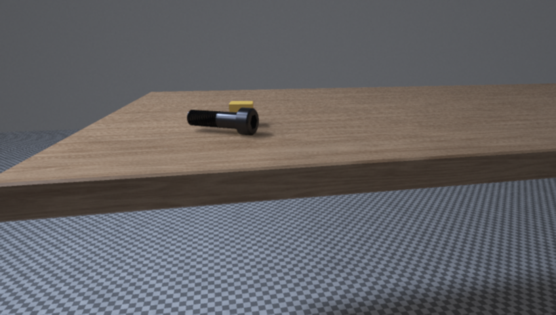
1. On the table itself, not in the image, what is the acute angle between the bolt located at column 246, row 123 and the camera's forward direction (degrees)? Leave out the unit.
68
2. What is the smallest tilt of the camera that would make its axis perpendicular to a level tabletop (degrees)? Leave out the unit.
74
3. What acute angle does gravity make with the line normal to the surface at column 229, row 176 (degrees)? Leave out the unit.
90
